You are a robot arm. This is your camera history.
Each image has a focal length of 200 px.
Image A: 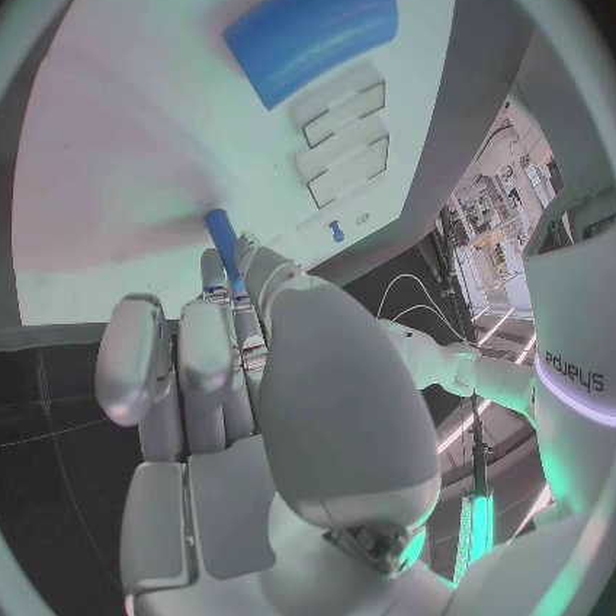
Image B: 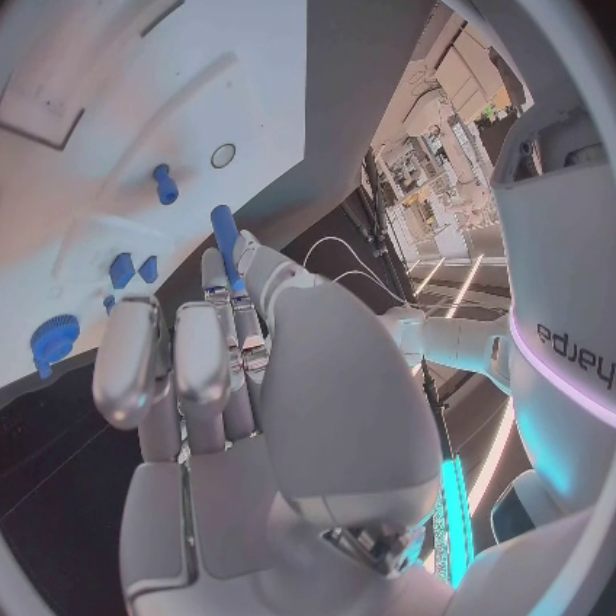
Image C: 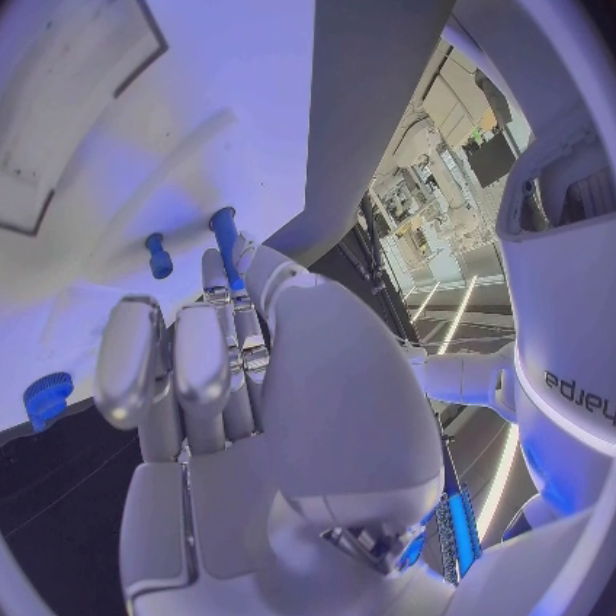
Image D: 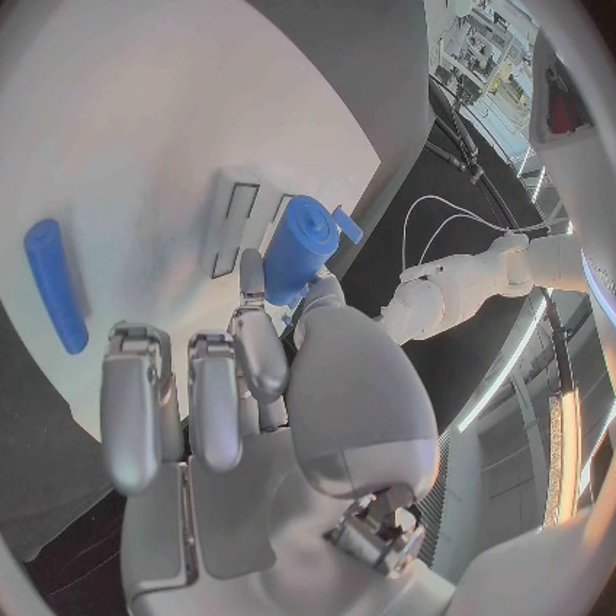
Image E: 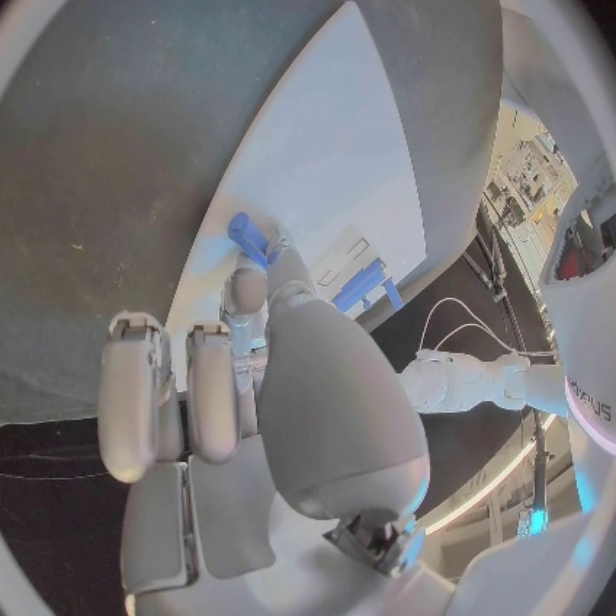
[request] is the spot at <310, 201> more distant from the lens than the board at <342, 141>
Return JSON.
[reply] {"answer": true}
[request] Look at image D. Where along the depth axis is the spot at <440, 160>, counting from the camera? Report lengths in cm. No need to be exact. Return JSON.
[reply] {"answer_cm": 53}
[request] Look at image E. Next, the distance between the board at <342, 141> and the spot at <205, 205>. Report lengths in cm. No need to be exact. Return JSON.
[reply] {"answer_cm": 8}
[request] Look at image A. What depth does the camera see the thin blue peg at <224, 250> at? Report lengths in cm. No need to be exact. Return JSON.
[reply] {"answer_cm": 13}
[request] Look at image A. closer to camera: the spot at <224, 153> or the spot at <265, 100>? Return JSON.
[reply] {"answer": "spot at <265, 100>"}
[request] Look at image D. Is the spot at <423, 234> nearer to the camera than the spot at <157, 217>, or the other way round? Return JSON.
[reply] {"answer": "spot at <157, 217>"}
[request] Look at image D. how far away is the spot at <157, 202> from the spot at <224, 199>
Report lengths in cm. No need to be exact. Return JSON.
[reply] {"answer_cm": 4}
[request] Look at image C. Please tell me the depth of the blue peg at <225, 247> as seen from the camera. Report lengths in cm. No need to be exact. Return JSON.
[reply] {"answer_cm": 13}
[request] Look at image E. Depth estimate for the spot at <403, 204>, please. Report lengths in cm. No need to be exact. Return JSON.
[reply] {"answer_cm": 18}
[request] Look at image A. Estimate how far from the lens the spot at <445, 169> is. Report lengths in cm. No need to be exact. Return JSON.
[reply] {"answer_cm": 24}
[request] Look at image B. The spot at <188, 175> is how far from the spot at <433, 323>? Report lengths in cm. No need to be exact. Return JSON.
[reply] {"answer_cm": 48}
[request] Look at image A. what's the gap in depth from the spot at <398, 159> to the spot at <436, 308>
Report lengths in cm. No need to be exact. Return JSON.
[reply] {"answer_cm": 51}
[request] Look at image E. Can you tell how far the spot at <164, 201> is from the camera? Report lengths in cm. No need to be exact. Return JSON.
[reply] {"answer_cm": 7}
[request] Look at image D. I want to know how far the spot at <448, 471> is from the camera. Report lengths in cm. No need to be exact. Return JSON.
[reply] {"answer_cm": 133}
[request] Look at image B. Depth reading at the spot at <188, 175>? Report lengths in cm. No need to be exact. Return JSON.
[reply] {"answer_cm": 12}
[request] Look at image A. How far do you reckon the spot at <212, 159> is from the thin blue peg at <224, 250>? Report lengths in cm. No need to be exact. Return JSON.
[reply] {"answer_cm": 5}
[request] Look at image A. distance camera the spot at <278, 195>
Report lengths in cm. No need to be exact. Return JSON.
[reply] {"answer_cm": 16}
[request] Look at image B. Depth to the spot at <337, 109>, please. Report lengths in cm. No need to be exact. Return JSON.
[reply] {"answer_cm": 18}
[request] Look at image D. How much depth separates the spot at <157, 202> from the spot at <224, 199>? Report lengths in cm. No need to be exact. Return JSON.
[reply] {"answer_cm": 3}
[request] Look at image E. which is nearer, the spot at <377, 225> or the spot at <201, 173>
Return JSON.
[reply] {"answer": "spot at <201, 173>"}
